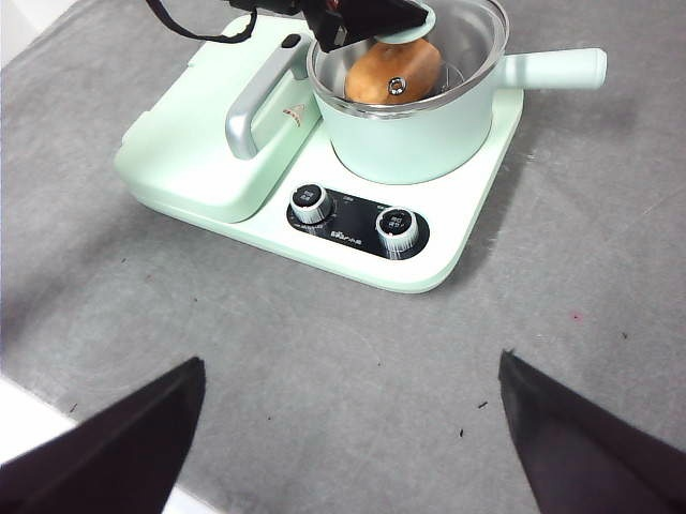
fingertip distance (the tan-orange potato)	31.9 cm
